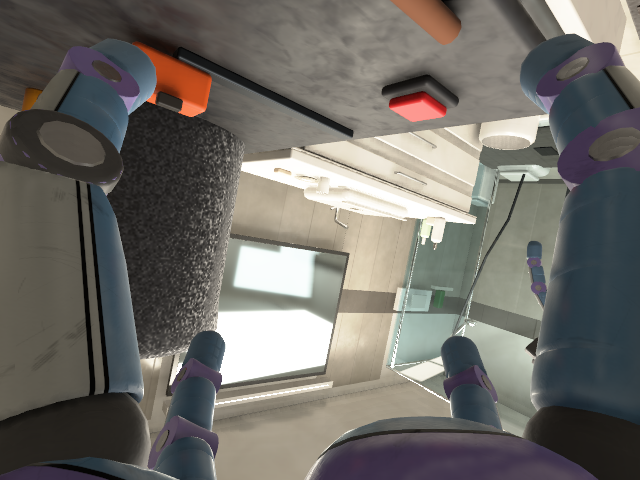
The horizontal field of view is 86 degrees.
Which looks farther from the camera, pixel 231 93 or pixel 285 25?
pixel 231 93

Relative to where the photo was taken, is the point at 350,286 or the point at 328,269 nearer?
the point at 328,269

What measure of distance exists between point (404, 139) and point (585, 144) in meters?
2.03

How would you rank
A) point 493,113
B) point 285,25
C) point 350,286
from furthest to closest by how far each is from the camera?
point 350,286 → point 493,113 → point 285,25

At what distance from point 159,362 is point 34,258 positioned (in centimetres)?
259.4

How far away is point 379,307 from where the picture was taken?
3.62 meters

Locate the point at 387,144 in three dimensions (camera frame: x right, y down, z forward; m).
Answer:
(0.382, -0.540, 1.936)

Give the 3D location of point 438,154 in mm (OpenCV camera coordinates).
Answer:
(763, -550, 2202)

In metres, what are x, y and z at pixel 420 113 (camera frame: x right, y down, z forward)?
(0.127, -0.159, 0.431)

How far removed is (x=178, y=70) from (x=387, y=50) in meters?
0.27

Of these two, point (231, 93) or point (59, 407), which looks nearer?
point (59, 407)

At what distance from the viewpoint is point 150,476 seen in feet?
0.15

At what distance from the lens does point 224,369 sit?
2.44 metres

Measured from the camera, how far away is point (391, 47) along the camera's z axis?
35.1 cm

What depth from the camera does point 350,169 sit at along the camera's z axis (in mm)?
1724

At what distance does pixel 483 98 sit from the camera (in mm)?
419

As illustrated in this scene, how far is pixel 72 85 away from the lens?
8.9 centimetres

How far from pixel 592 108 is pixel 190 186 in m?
0.78

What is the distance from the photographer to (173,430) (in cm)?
14.8

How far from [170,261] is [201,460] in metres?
0.69

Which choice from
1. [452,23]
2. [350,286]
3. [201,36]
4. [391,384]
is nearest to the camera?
[452,23]

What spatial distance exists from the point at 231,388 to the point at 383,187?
194.0 centimetres

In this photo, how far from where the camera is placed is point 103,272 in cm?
6.2
